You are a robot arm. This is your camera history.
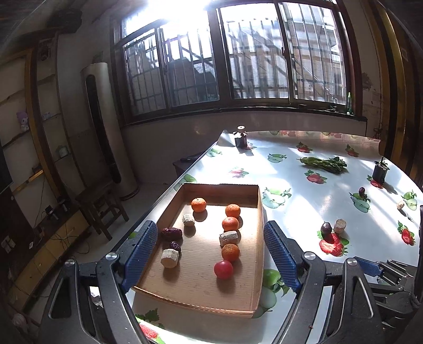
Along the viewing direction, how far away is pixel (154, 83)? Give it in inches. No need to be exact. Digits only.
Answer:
63
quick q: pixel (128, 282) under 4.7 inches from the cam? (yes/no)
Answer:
Yes.
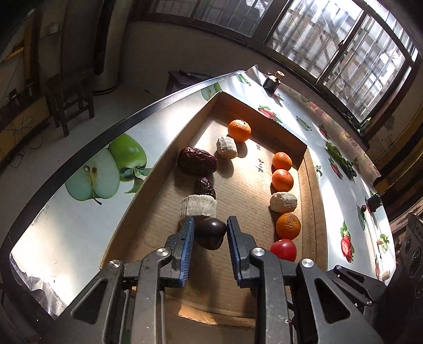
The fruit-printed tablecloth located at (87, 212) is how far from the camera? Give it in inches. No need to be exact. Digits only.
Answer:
4
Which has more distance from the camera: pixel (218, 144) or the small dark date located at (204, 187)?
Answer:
pixel (218, 144)
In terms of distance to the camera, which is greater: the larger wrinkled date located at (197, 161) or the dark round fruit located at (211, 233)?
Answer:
larger wrinkled date
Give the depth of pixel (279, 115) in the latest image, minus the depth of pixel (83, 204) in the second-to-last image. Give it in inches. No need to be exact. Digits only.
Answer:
-27
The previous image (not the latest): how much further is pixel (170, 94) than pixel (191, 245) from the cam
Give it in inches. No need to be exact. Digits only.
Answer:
51
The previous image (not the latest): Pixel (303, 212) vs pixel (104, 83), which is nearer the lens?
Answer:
pixel (303, 212)
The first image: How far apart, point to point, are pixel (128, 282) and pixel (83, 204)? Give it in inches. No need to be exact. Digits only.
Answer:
59
